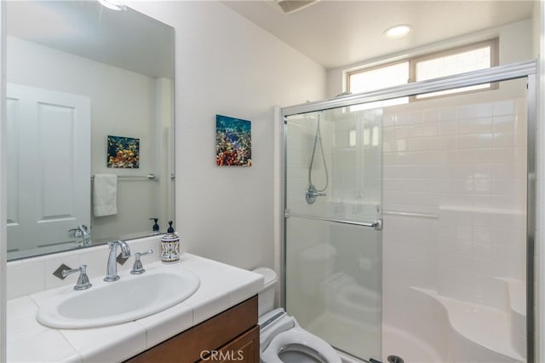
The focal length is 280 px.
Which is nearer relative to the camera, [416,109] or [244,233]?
[244,233]

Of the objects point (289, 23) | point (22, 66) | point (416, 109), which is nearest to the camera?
point (22, 66)

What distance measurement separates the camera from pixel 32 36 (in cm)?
108

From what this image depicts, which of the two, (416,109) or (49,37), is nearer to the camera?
(49,37)

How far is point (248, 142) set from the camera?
199 centimetres

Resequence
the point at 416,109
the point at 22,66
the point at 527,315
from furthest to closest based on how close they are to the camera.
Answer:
the point at 416,109
the point at 527,315
the point at 22,66

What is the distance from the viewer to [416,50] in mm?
2467

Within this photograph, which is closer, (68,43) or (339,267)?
(68,43)

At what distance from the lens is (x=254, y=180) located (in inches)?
81.4

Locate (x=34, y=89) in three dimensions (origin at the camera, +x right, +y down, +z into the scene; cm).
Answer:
(-92, -36, 108)

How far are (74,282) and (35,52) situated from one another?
3.04 feet

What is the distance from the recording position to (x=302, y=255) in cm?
230

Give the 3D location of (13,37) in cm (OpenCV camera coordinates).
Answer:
(-96, -53, 102)

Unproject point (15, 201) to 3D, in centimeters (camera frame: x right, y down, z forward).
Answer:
(-95, 7, 103)

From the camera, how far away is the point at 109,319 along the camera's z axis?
2.67 ft

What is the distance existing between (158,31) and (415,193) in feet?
7.27

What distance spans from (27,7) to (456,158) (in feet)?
8.81

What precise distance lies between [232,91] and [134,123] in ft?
2.33

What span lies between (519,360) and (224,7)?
2.61 meters

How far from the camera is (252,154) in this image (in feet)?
6.75

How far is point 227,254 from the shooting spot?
1849 millimetres

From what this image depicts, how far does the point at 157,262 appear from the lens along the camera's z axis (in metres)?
1.40

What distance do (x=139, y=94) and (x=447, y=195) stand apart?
230cm
